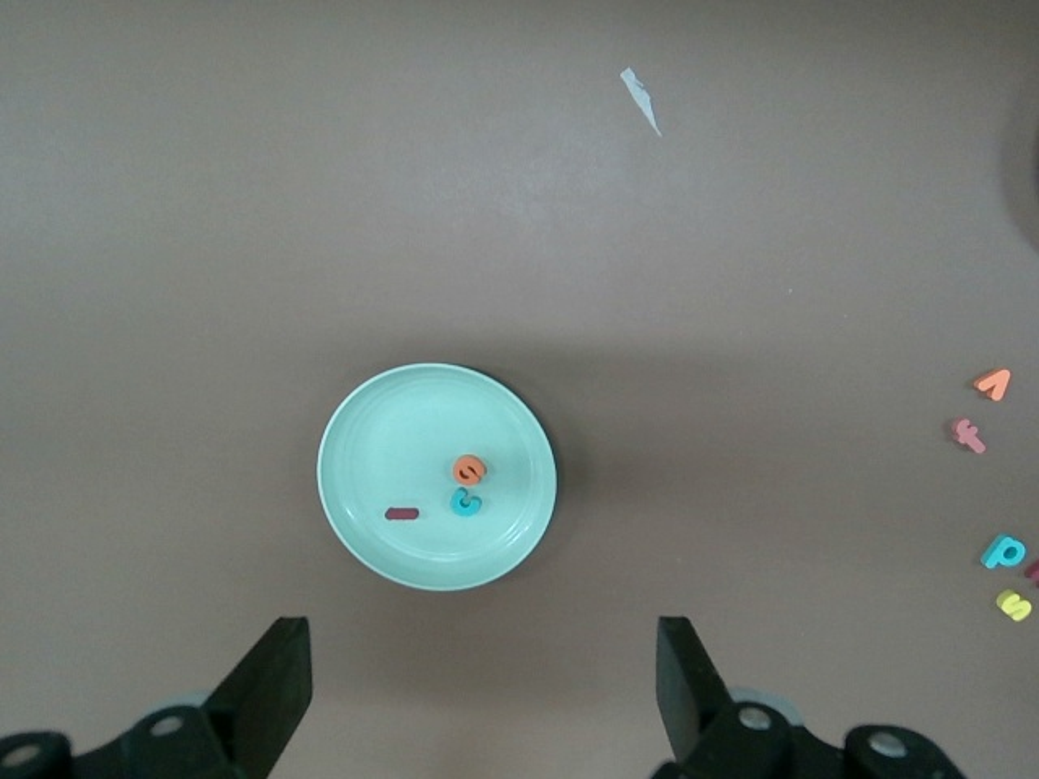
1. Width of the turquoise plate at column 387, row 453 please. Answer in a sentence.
The true width of the turquoise plate at column 387, row 453 is 19.4 centimeters.
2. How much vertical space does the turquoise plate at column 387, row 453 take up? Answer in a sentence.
The turquoise plate at column 387, row 453 stands 2.2 centimeters high.
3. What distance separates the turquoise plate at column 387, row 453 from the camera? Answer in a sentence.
The camera sees the turquoise plate at column 387, row 453 at a depth of 53.3 centimeters.
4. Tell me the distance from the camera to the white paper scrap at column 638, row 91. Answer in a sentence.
Relative to the camera, the white paper scrap at column 638, row 91 sits at a depth of 46.9 centimeters.
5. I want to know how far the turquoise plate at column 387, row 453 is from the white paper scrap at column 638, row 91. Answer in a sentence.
The Euclidean distance from the turquoise plate at column 387, row 453 to the white paper scrap at column 638, row 91 measures 34.9 centimeters.
